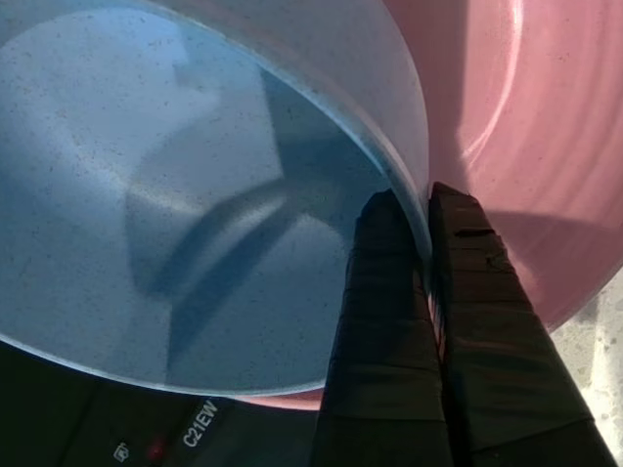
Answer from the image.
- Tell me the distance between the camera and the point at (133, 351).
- That's 17.9 cm.
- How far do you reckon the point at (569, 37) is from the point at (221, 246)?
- Around 10.7 cm, point to point.
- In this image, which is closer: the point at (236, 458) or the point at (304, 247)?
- Looks like the point at (304, 247).
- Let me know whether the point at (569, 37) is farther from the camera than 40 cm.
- Nope.
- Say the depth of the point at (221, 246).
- About 18.6 cm.
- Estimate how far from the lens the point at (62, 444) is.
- Maybe 24.2 cm.
